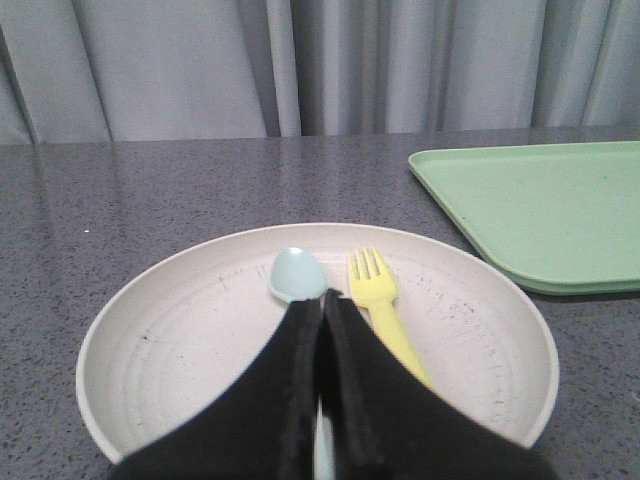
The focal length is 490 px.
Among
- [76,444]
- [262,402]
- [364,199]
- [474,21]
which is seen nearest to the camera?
[262,402]

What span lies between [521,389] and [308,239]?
0.506 feet

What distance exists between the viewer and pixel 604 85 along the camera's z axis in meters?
0.65

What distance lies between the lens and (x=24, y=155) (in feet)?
1.88

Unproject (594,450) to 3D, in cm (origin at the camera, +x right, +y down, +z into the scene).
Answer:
(10.4, 8.9, 18.8)

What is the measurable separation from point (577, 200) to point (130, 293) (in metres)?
0.35

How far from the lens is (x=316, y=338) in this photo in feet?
0.34

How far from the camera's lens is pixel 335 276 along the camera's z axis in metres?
0.30

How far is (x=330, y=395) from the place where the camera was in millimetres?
97

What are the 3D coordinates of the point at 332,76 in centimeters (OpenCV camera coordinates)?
(1.5, -17.8, 61.9)

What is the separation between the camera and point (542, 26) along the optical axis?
61.5 cm

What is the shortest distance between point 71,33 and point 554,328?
0.58 meters

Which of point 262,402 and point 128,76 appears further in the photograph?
point 128,76

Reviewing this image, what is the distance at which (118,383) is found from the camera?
8.28 inches

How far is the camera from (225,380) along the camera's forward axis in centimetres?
22.4

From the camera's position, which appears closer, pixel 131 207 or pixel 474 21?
pixel 131 207

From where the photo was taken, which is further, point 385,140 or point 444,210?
point 385,140

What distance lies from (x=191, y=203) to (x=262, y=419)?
0.38 m

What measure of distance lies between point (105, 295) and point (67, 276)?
40mm

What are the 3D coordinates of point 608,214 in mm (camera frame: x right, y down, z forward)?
(220, -2, 378)

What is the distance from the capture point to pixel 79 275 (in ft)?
1.04

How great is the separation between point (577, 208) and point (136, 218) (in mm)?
354

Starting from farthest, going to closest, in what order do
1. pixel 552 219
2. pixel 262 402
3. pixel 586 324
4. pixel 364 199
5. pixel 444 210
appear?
1. pixel 364 199
2. pixel 444 210
3. pixel 552 219
4. pixel 586 324
5. pixel 262 402
